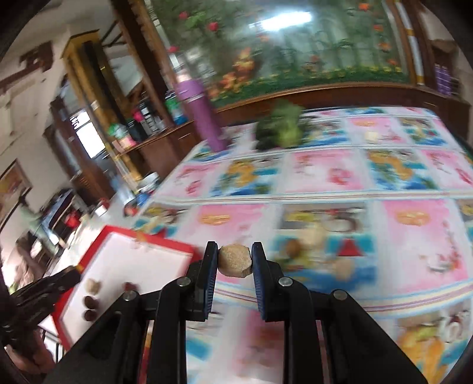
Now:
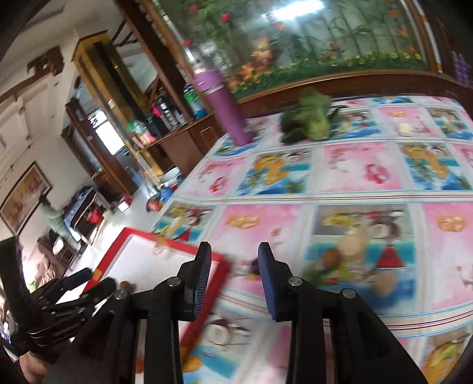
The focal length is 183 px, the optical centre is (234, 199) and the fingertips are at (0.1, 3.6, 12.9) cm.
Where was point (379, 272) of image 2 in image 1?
[338, 260]
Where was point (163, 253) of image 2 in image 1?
[141, 248]
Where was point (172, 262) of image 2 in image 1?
[149, 256]
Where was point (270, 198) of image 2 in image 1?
[240, 198]
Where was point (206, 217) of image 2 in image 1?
[182, 216]
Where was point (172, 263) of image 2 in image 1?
[149, 257]
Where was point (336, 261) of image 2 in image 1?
[297, 251]
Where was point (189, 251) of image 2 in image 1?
[165, 245]
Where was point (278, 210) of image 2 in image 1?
[247, 209]
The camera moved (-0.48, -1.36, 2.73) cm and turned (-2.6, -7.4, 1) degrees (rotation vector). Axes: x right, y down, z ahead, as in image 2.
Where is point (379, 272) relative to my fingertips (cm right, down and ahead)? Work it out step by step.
In image 1: (338, 260)
Lens distortion: too large to triangulate
Depth ≈ 11.9 cm
Right of the camera ≈ 13.5 cm
Down from the camera ≈ 6.7 cm
Offset = (right, down, depth) - fingertips = (13.5, 6.7, 11.9) - (0.1, 3.6, 12.9) = (13.4, 3.1, -1.0) cm
Would closing now pinch that exact spot? no
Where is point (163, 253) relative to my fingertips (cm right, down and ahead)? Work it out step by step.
In image 1: (141, 248)
Lens distortion: too large to triangulate
Depth ≈ 26.9 cm
Right of the camera ≈ -11.3 cm
Down from the camera ≈ 8.7 cm
Offset = (right, down, depth) - fingertips = (-11.3, 8.7, 26.9) - (0.1, 3.6, 12.9) = (-11.4, 5.1, 14.0) cm
Would closing now pinch that exact spot? no
